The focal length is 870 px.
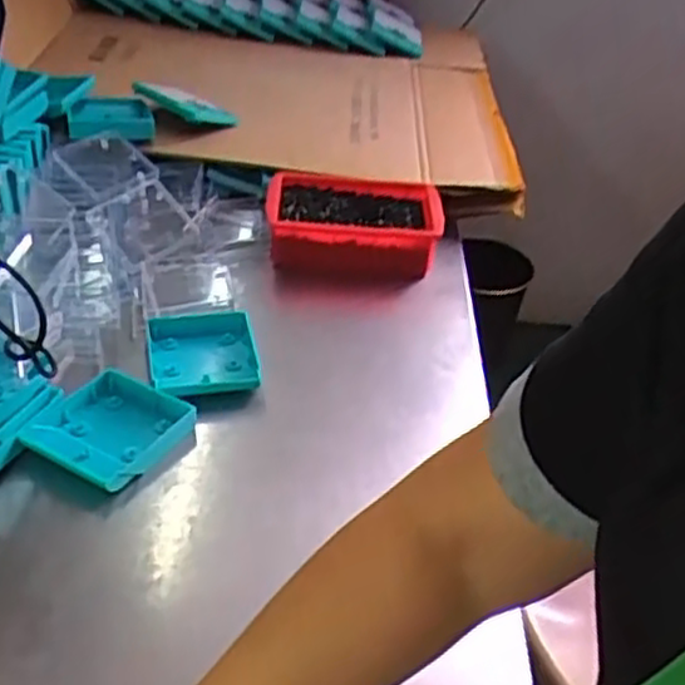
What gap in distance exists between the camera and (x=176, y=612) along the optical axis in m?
0.643

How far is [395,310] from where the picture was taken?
979mm

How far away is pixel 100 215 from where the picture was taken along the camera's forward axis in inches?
37.73

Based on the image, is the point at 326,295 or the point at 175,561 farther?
the point at 326,295

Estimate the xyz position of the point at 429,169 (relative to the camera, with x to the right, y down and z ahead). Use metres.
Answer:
(0.133, -0.263, 1.323)

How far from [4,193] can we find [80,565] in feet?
1.312

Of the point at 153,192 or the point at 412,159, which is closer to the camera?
the point at 153,192

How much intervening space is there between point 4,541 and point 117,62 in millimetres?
877

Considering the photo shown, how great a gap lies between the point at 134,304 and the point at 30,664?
393 millimetres

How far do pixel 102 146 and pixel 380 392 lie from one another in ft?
1.512

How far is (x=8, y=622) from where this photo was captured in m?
0.604

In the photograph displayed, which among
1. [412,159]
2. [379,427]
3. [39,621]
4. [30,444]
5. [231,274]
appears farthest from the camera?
[412,159]

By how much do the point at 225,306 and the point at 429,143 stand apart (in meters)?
0.567

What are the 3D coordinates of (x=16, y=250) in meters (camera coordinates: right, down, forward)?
(-0.307, -0.087, 0.814)

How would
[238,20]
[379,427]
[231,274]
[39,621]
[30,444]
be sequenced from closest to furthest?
1. [39,621]
2. [30,444]
3. [379,427]
4. [231,274]
5. [238,20]

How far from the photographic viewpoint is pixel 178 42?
131.4 cm

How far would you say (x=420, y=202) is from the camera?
1.093 meters

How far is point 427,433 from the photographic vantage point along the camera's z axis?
852mm

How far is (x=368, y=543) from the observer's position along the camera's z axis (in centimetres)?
42.6

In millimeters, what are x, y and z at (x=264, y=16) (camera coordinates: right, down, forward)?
(-133, -553, 1475)

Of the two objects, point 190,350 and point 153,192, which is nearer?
point 190,350

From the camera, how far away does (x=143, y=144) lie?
1068mm

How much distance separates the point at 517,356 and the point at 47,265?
5.104ft
